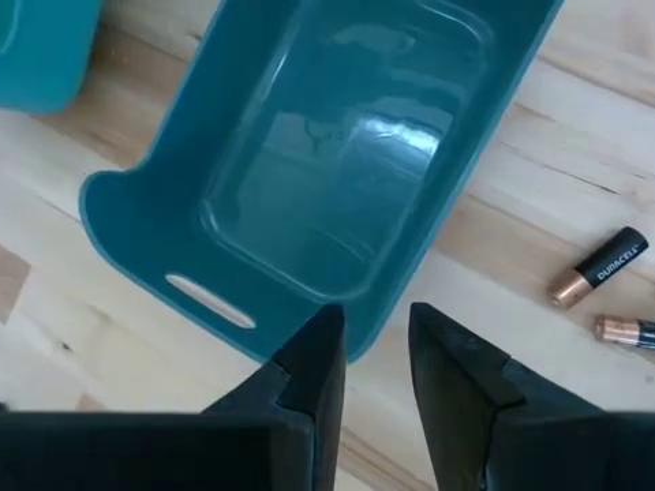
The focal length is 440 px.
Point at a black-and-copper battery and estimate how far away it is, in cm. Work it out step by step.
Position in the image: (579, 280)
Edge pixels: (551, 301), (640, 234)
Size in pixels = √((640 - 551)² + (301 - 234)²) = 111 px
Actual size ≈ 5.0 cm
Depth = focal length · actual size / size in pixels = 440 · 5.0 / 111 = 19.8 cm
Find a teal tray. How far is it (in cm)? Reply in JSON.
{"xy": [276, 213], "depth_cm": 25.2}
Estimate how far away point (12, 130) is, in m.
0.300
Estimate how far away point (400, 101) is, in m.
0.237
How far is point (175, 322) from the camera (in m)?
0.270
